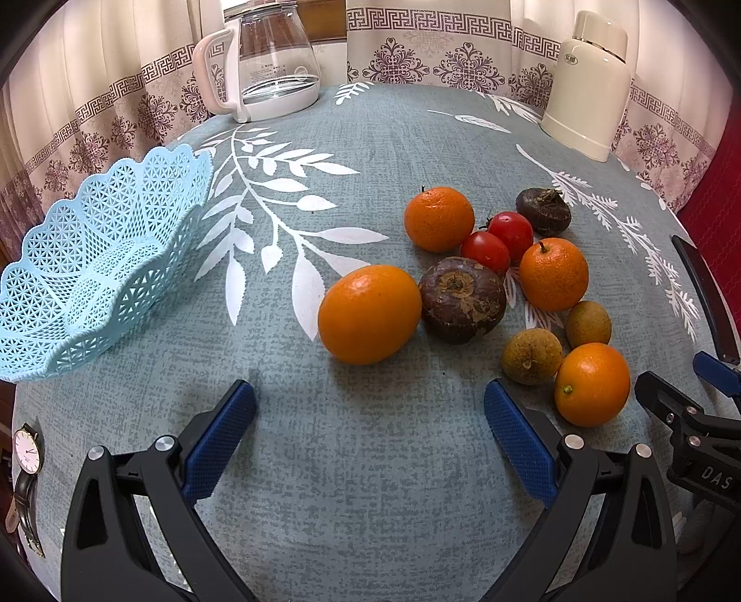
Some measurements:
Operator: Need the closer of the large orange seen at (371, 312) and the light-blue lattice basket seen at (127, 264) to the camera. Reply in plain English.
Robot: The large orange is closer.
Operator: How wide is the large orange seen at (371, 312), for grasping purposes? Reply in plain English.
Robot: Approximately 4.4 cm.
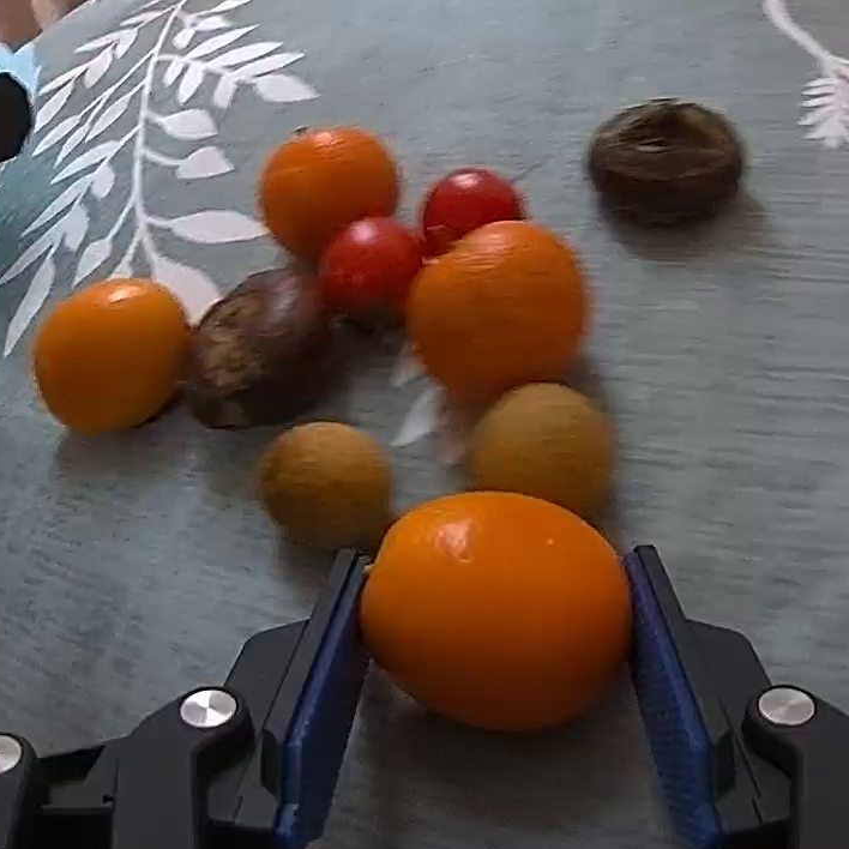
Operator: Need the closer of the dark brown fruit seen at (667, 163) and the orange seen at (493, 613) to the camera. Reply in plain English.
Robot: The orange is closer.
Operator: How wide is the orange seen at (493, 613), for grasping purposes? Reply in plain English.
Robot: Approximately 4.0 cm.
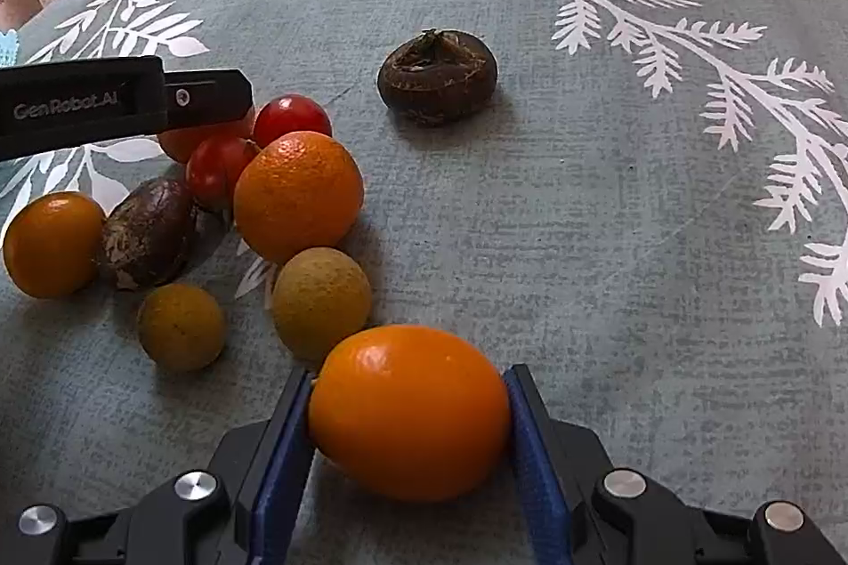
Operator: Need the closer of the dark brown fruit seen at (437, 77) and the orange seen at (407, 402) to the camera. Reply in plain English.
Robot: The orange is closer.
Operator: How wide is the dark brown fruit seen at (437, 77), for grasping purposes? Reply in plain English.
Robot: Approximately 4.1 cm.
